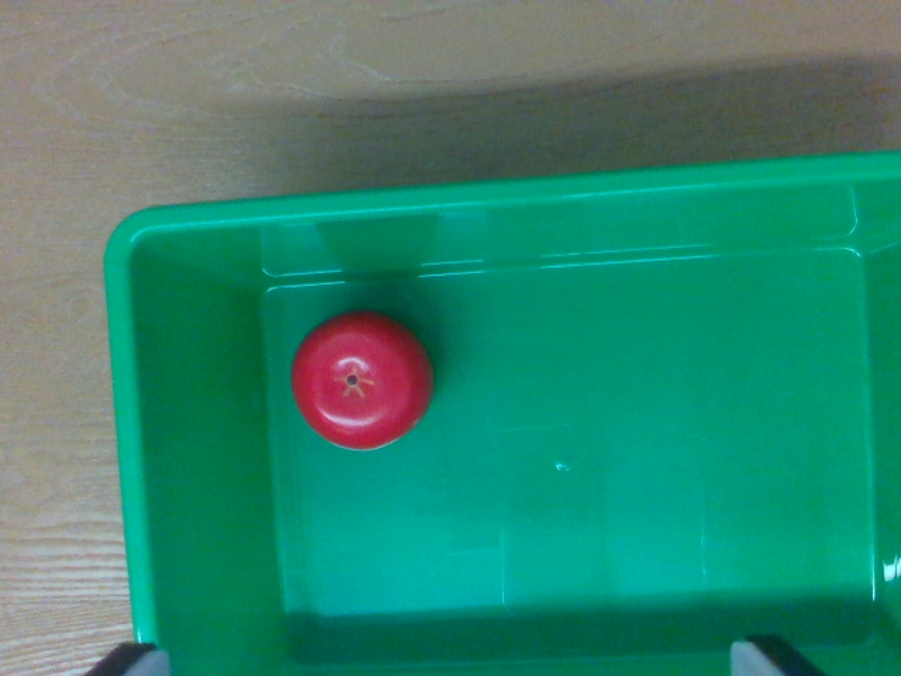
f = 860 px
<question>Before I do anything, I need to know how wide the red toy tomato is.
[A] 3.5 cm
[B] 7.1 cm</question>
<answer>B</answer>
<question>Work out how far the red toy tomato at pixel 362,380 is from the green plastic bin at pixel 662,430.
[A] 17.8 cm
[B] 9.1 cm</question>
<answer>A</answer>
